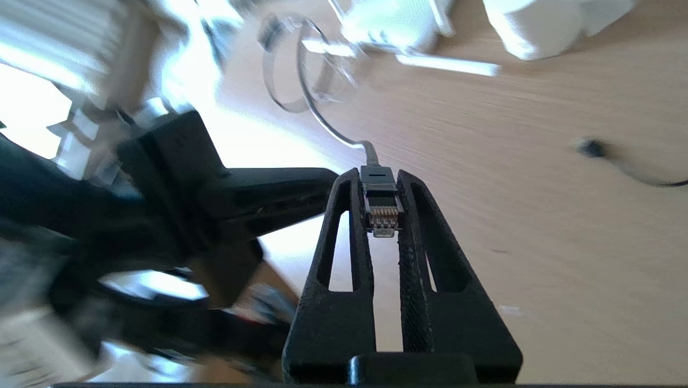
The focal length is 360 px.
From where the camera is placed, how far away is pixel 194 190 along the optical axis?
7.71 inches

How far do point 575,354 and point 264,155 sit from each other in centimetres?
64.8

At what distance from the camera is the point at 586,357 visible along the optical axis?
1.075 ft

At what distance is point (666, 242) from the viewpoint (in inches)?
12.03

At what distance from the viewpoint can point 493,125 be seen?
0.438m

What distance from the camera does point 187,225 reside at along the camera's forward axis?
0.195 meters

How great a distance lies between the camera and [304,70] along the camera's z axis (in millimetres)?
761

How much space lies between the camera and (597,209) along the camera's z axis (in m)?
0.345

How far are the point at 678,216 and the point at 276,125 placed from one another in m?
0.663

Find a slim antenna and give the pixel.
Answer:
(446, 65)

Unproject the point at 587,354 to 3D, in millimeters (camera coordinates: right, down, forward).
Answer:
(228, 150, 327)

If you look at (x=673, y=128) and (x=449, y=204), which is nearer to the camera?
(x=673, y=128)

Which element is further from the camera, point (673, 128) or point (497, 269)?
point (497, 269)

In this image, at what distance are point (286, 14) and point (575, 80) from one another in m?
0.660

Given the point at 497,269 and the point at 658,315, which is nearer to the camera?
the point at 658,315

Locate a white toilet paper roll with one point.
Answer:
[525,20]

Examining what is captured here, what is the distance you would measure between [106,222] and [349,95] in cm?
50.5

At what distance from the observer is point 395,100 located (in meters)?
0.560

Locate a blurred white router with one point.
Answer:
(392,15)

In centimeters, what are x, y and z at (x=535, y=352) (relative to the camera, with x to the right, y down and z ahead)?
(19.4, 16.0, 35.5)
